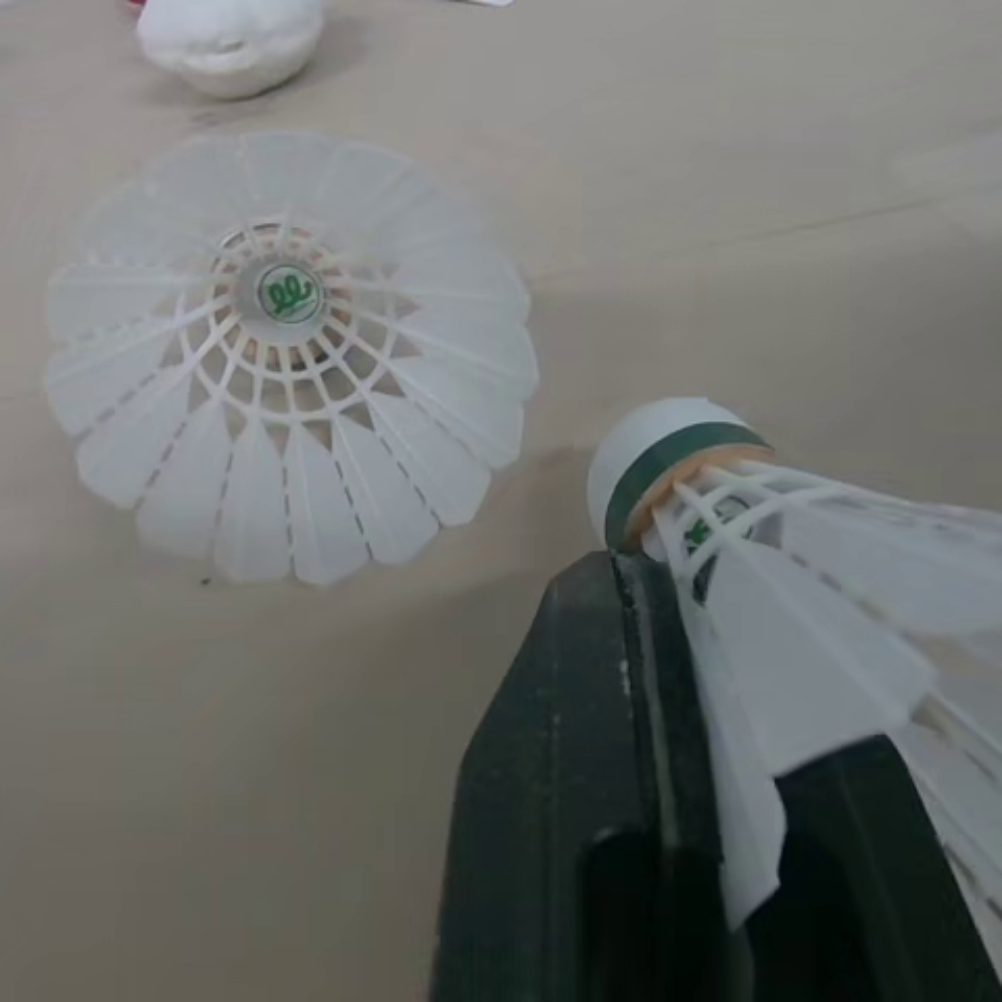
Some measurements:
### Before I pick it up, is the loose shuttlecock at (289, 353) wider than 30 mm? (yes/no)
Yes

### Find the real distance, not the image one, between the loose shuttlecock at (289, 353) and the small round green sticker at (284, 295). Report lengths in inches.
Somewhere around 0.4 in.

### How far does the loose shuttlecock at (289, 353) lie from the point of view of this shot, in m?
Estimated at 0.136 m.

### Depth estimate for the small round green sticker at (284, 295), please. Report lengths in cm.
Maybe 13.6 cm.

